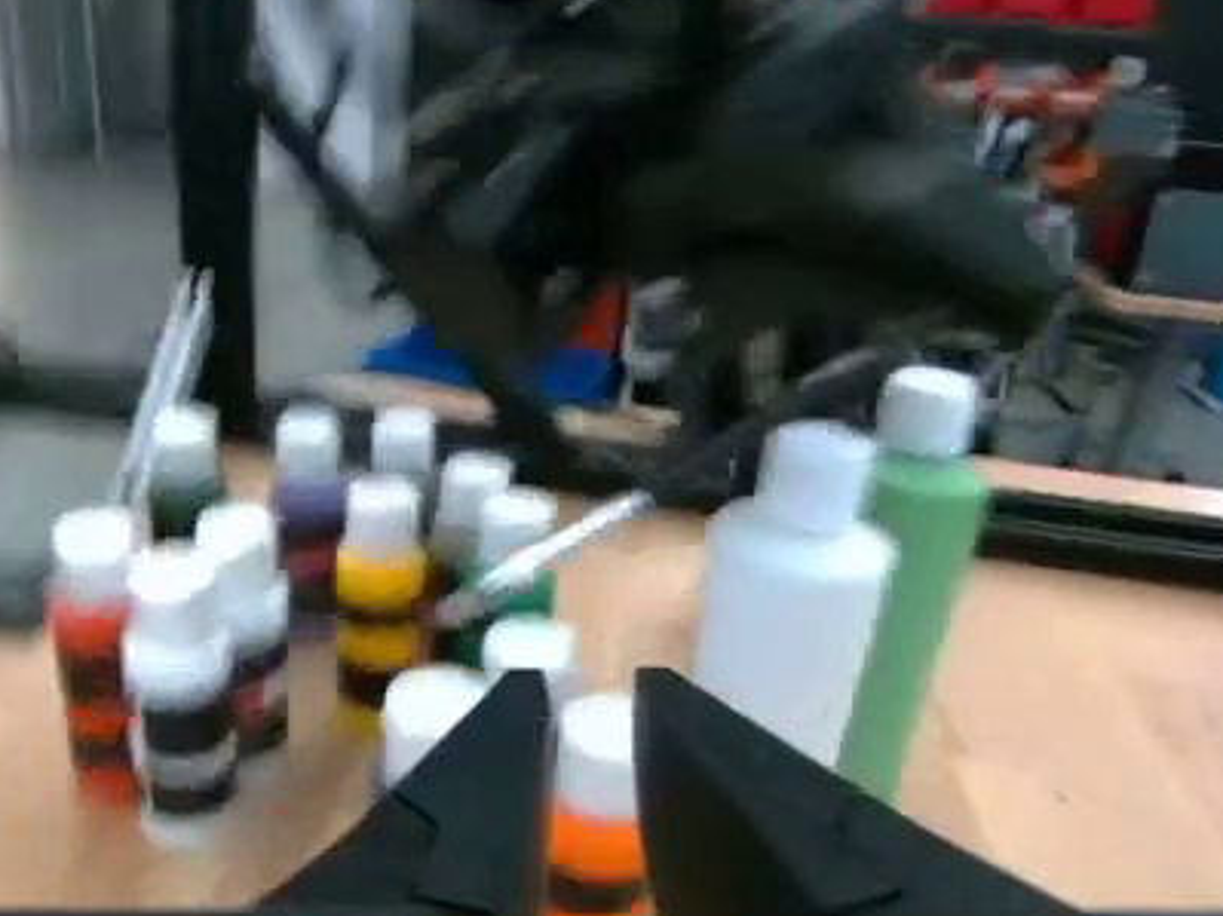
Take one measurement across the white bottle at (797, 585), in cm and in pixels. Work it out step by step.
True span ≈ 4.7 cm
Opposite edges: (709, 559), (876, 608)
Span in pixels = √((876 − 709)² + (608 − 559)²) = 174 px
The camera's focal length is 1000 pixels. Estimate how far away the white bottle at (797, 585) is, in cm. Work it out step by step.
Depth = focal length × true span ÷ span in pixels = 1000 × 4.7 ÷ 174 = 27.0 cm
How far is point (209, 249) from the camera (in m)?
0.60
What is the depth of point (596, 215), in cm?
24.7
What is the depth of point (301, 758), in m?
0.38
